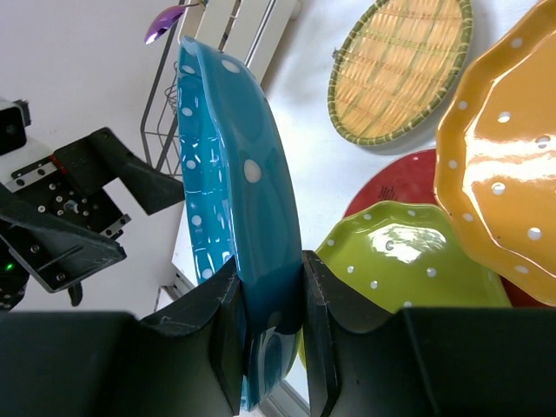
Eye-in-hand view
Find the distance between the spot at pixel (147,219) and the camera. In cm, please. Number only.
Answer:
84.7
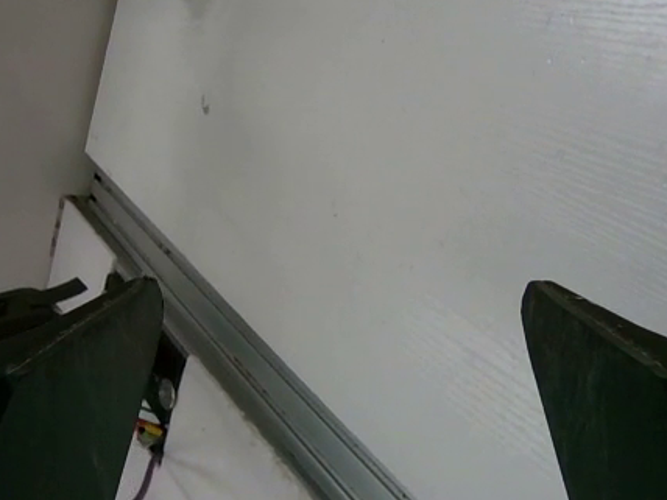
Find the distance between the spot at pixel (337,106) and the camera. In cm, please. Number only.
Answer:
42.6
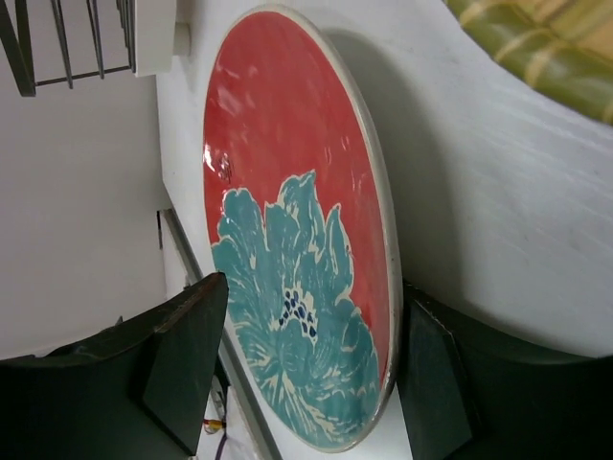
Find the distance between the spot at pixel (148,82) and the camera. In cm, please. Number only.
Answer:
58.0
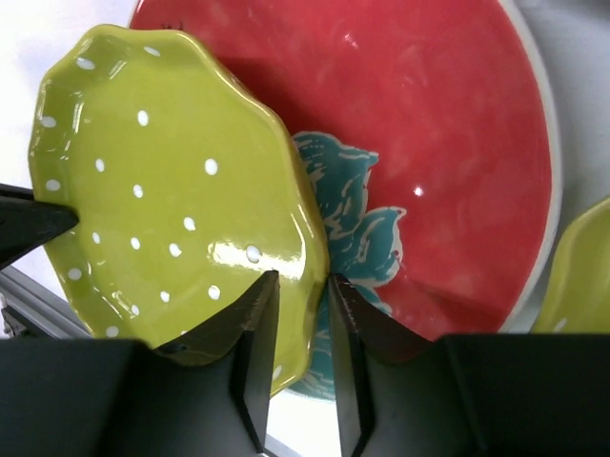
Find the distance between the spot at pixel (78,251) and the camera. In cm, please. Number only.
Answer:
23.2
